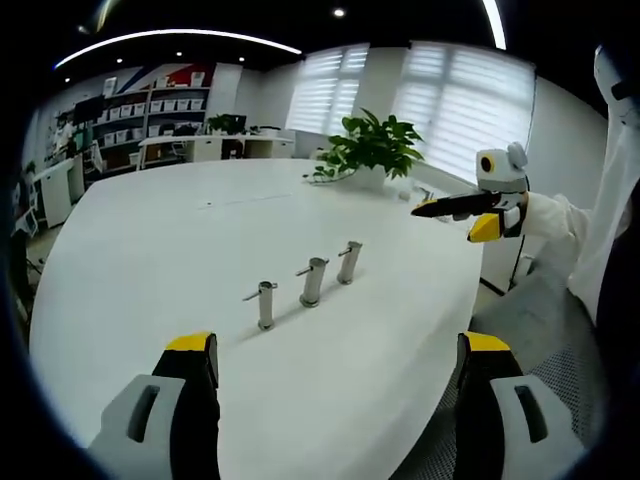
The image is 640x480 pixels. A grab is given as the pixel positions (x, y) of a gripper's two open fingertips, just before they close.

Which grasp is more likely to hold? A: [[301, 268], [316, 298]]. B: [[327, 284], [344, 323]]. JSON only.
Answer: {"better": "A", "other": "finger_hits_object"}

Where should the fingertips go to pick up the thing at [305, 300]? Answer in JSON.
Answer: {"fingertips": [[293, 272], [331, 295]]}

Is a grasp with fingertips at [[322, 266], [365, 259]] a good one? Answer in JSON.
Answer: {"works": true}

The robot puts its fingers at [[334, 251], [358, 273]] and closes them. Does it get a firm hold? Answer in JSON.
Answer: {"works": true}

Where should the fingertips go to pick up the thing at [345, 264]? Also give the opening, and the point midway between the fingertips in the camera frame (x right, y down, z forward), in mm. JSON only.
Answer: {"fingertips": [[329, 254], [367, 272]], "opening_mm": 63, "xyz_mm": [21, 28, 310]}

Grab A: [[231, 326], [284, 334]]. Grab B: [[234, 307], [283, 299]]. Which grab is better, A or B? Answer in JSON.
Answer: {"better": "B", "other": "misses"}

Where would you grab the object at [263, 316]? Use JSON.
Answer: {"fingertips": [[256, 289], [283, 321]]}

